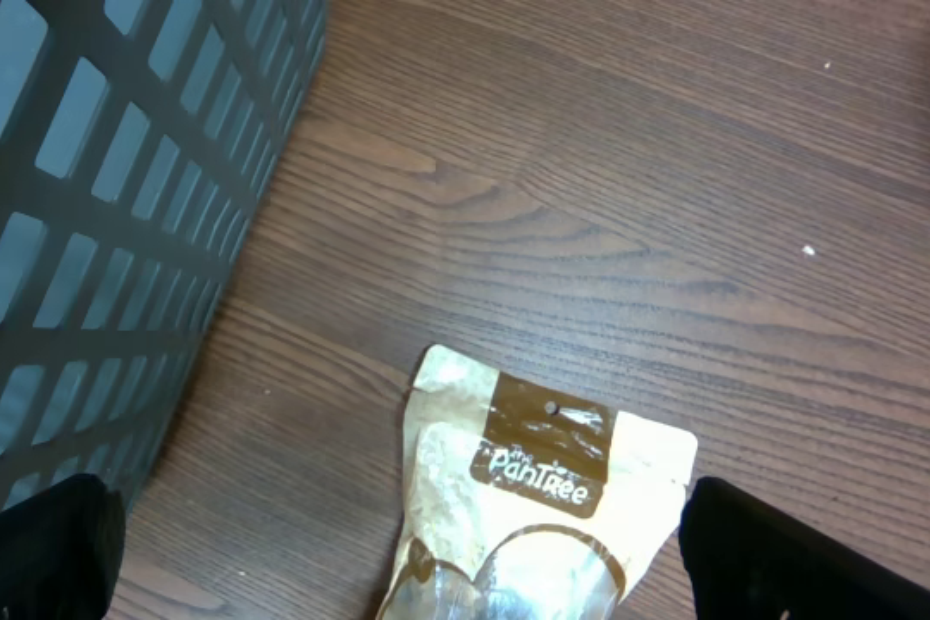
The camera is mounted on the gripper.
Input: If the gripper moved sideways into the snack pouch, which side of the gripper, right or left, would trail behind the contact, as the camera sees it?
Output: left
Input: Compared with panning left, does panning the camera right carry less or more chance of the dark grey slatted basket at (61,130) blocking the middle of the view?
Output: less
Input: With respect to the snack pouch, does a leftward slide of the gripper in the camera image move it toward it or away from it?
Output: away from it
